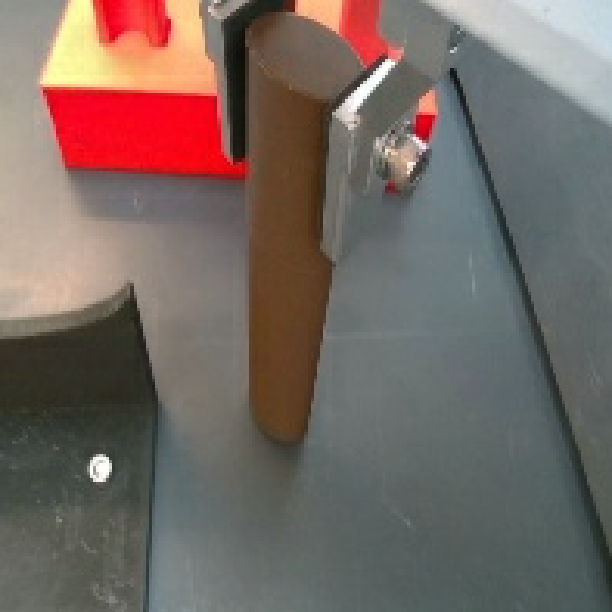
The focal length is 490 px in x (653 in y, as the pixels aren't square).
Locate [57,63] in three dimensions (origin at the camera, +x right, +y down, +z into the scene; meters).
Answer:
(-0.145, -0.106, 0.268)

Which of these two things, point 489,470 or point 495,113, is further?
point 495,113

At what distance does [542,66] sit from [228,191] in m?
0.257

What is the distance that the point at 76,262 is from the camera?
0.271 metres

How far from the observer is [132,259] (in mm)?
277

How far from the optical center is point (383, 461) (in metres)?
0.244

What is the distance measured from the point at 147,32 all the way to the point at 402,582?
10.26 inches

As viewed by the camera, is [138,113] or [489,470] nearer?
[489,470]

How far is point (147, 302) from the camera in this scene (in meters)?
0.265

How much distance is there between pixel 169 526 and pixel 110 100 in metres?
0.179

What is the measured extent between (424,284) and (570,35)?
9.24 inches

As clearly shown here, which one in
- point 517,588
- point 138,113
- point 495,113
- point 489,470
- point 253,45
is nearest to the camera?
point 253,45

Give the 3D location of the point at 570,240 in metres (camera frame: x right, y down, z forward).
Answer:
(0.148, -0.028, 0.279)

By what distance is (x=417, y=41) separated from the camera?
3.86 inches

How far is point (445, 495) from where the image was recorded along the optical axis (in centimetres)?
24.0

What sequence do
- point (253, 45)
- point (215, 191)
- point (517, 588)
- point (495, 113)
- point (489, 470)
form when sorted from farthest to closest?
point (495, 113) > point (215, 191) > point (489, 470) > point (517, 588) > point (253, 45)

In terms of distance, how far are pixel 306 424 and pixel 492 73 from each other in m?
0.244

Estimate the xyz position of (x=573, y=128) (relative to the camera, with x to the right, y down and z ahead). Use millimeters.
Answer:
(160, -80, 296)

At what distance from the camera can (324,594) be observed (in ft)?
0.705

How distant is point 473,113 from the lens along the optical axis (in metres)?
0.352

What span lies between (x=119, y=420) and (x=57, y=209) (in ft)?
0.397

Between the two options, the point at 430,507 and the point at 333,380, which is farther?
the point at 333,380

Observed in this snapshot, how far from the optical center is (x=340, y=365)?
26.3 centimetres
